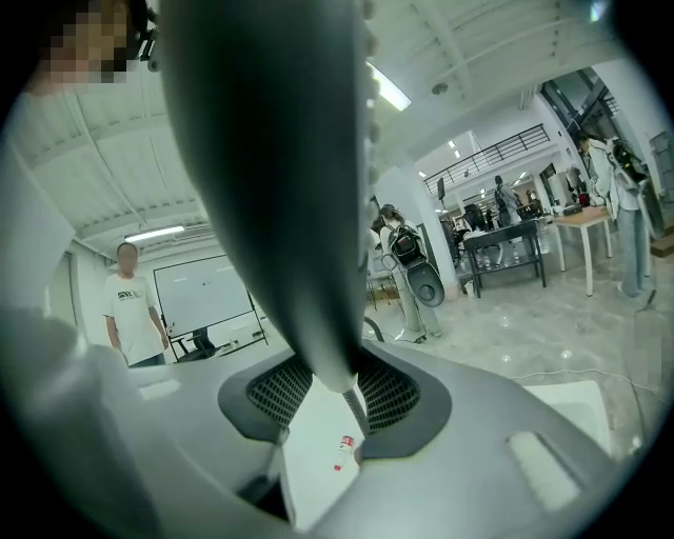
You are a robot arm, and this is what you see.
> Looking at this photo, what's the depth of the point at (x=380, y=123) (feet)? No need to be exact.
6 feet
> What's the z-distance of the point at (x=433, y=230) from the camera (feet)? No need to be exact.
8 feet
> What is the distance between the camera and the point at (x=413, y=193) (feet)? No need to be exact.
8 feet
> From the camera's viewpoint, is the point at (x=480, y=218) closer in than the point at (x=445, y=266)?
no
> Estimate how far from the lens the point at (x=474, y=224) is. In feet, please. No need to be exact.
10 feet
> How far off is the point at (x=203, y=336) from whoever took this picture (feet)? No need to be exact.
6 feet
> Estimate, in the real 3D scene, the distance from the point at (x=380, y=123) to the point at (x=433, y=230). In feet, please. No need to be exact.
6 feet
